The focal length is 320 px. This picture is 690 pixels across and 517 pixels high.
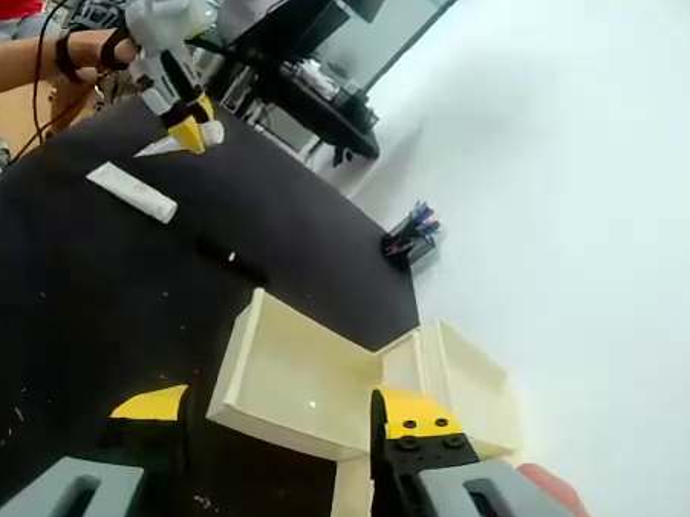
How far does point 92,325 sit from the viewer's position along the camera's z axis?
0.207 m

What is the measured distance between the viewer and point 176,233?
0.338 meters

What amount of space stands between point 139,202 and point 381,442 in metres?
0.343

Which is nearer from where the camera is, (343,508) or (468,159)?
(343,508)

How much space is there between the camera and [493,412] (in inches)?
12.88

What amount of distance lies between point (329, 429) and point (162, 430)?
0.927ft

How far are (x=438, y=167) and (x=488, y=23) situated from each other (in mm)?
975

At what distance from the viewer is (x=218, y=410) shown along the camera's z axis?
0.755 feet

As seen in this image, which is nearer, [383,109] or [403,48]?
[383,109]

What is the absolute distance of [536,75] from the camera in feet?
2.347

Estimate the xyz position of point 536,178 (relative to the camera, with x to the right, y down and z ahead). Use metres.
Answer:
(0.410, -0.158, 0.583)

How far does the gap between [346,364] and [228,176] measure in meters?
0.335

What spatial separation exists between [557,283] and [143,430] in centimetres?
54.7

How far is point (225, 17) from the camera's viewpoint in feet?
1.925

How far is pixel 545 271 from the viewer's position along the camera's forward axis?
0.473 metres

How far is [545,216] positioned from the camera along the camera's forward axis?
0.524m

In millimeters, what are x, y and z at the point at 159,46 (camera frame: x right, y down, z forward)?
(-163, -199, 217)

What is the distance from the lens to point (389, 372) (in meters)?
0.351

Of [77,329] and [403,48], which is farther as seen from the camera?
[403,48]

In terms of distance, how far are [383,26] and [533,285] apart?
2330 millimetres

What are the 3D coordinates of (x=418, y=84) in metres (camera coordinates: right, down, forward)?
(0.412, -0.877, 1.477)

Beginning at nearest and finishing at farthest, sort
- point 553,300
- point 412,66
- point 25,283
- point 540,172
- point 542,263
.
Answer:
point 25,283 → point 553,300 → point 542,263 → point 540,172 → point 412,66

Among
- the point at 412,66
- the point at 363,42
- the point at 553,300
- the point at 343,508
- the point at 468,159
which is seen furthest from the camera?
the point at 363,42
